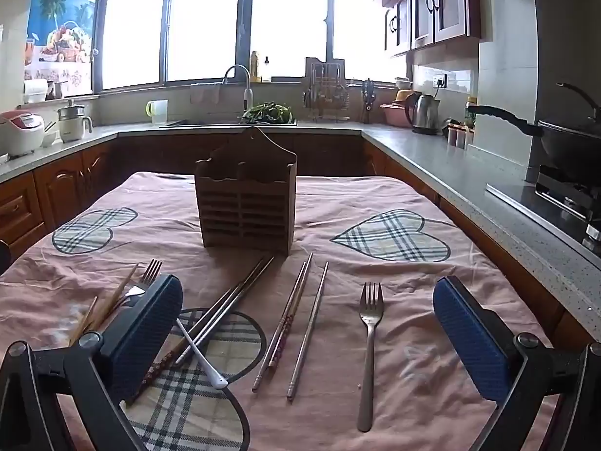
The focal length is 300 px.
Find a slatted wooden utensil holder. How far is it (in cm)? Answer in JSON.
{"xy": [247, 183], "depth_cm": 42.1}
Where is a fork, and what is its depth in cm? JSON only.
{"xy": [372, 304], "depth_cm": 32.9}
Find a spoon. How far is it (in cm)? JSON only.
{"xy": [217, 382], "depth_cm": 22.1}
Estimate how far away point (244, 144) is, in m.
0.469
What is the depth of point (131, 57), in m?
2.037
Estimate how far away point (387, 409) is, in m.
0.195
